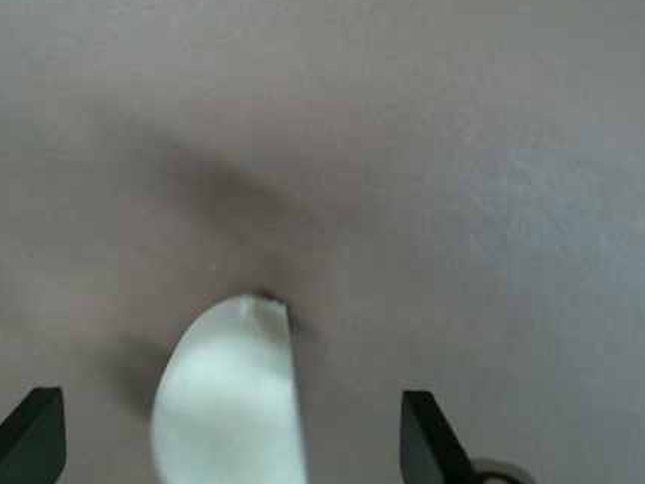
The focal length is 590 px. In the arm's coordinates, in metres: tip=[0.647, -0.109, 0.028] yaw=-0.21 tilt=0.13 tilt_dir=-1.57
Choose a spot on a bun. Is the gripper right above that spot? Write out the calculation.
Bun: pixel (231, 418)
Going straight down, the gripper lands at: (231, 426)
Error right in the image: about 0.000 m
Error up in the image: about 0.003 m
Image right, in the arm's axes = (cos(yaw), sin(yaw)) = (cos(-0.21), sin(-0.21)) = (0.978, -0.208)
Image up, in the arm's axes = (-sin(yaw), cos(yaw)) = (0.208, 0.978)
Move = error right * image right + error up * image up = 0.000 * (0.978, -0.208) + 0.003 * (0.208, 0.978) = (0.001, 0.003) m
Goal = tip + move = (0.647, -0.109) + (0.001, 0.003) = (0.648, -0.106) m
Length of the move = sqrt(0.001^2 + 0.003^2) = 0.003 m
Lined up (within 0.02 m)? 0.003 < 0.02, so yes
